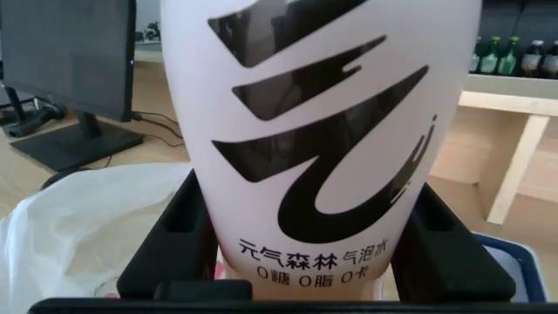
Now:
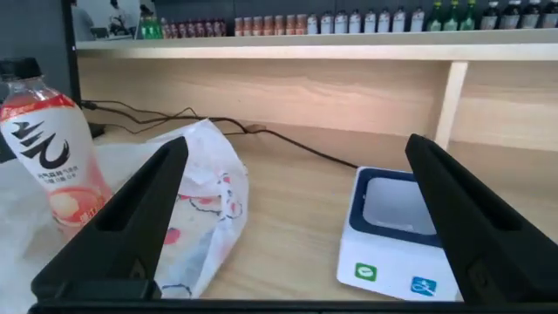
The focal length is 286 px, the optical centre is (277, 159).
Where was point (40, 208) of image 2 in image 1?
[90, 225]
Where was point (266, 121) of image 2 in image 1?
hidden
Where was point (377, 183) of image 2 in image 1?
hidden
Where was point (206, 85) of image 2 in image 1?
hidden
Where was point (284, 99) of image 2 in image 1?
hidden
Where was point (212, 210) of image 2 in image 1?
hidden
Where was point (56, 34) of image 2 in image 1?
[119, 47]
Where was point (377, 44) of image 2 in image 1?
hidden
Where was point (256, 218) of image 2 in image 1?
hidden
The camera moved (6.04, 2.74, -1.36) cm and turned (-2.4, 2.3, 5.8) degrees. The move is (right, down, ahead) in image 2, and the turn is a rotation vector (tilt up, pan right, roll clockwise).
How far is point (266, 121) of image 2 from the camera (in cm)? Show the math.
Match in image 1: hidden, so can't triangulate
Depth by eye ≈ 61.9 cm
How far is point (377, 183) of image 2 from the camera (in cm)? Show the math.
Match in image 1: hidden, so can't triangulate
Depth by eye ≈ 29.6 cm
